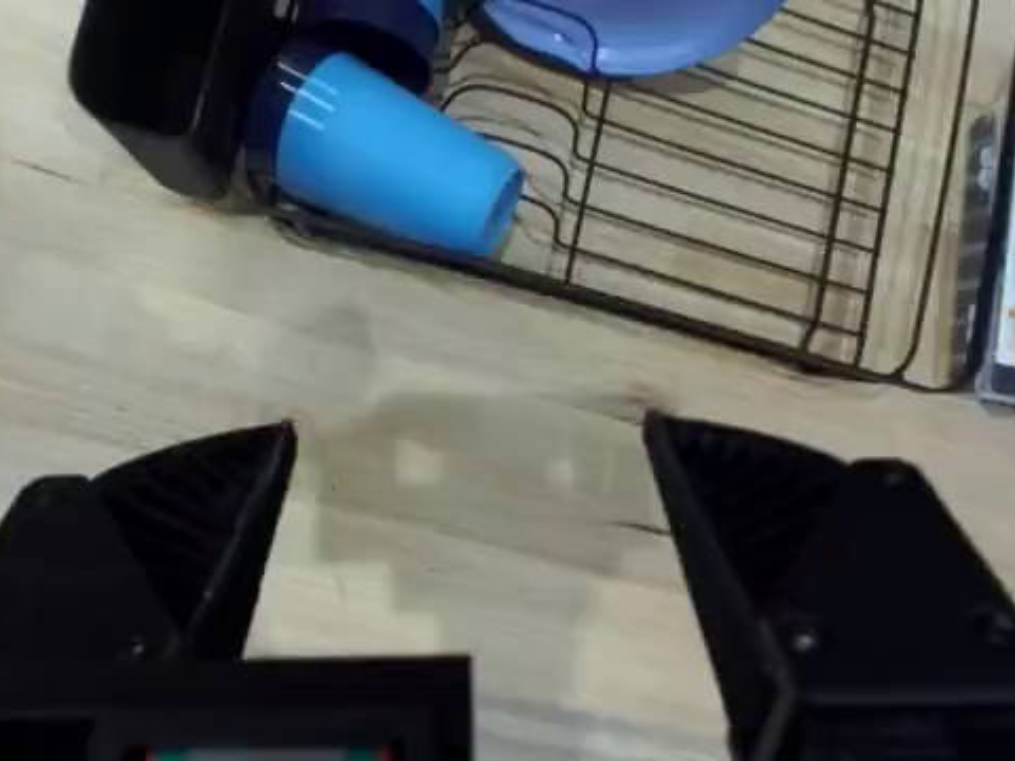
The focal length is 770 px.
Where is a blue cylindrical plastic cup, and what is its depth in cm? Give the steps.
Pixel: (358, 149)
Endpoints: (258, 86), (502, 237)
Size in pixels = √((502 − 258)² + (237 − 86)²) = 287 px
True size ≈ 13.2 cm
Distance = focal length × true size / size in pixels = 770 × 13.2 / 287 = 35.4 cm
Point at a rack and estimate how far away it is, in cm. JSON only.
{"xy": [739, 214], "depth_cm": 48.3}
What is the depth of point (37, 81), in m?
0.43
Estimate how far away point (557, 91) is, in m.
0.47
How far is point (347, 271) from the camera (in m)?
0.45
